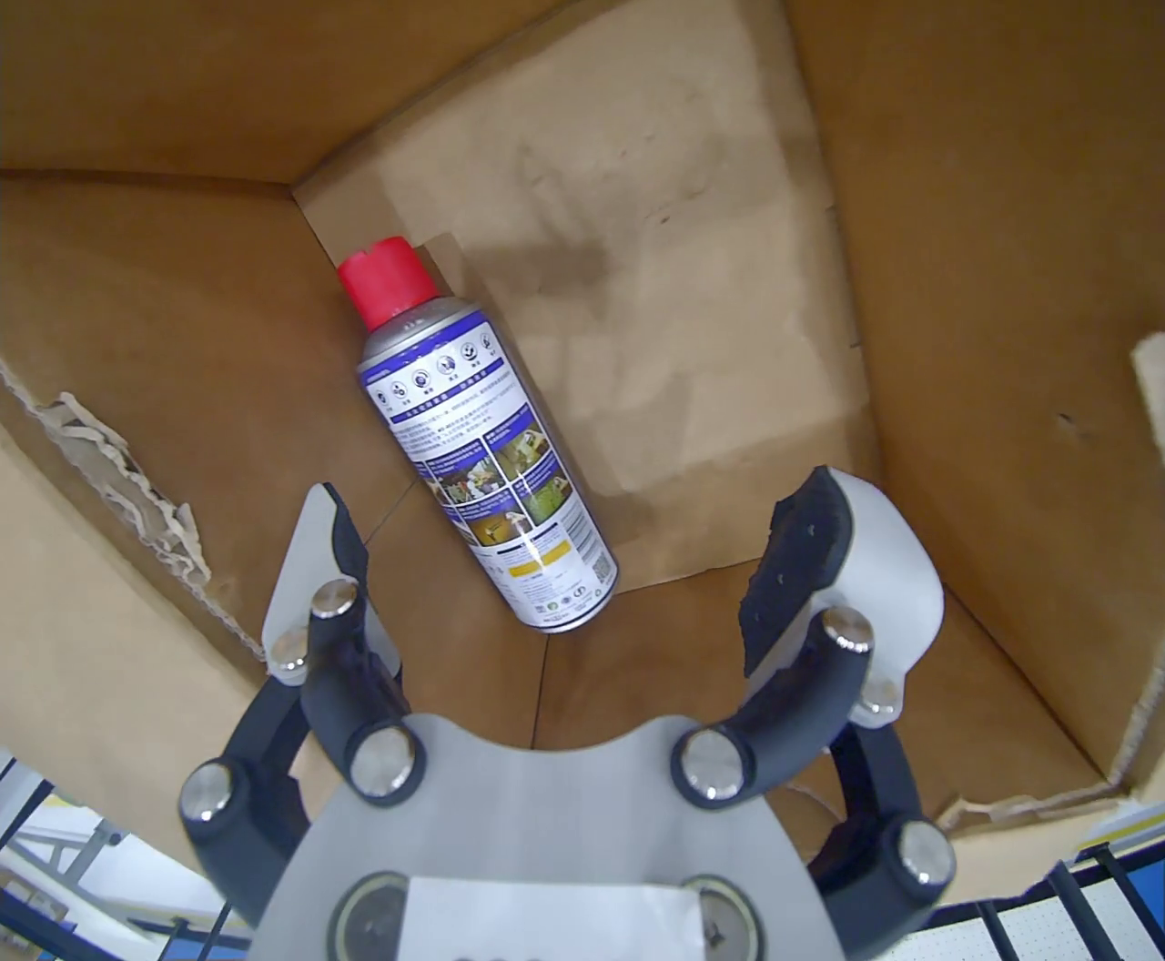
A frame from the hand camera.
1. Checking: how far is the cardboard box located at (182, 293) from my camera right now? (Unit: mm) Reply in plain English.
The cardboard box located at (182, 293) appears at a camera distance of 131 mm.
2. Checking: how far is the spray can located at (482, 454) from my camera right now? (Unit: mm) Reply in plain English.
The spray can located at (482, 454) appears at a camera distance of 181 mm.
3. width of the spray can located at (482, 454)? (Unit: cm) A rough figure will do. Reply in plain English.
The spray can located at (482, 454) has a width of 6 cm.
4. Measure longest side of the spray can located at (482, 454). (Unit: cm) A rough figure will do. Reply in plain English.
Along its longest axis, the spray can located at (482, 454) measures 19 cm.
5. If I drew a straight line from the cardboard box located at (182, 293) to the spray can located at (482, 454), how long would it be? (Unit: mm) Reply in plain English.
A string stretched from the cardboard box located at (182, 293) to the spray can located at (482, 454) would measure 113 mm.
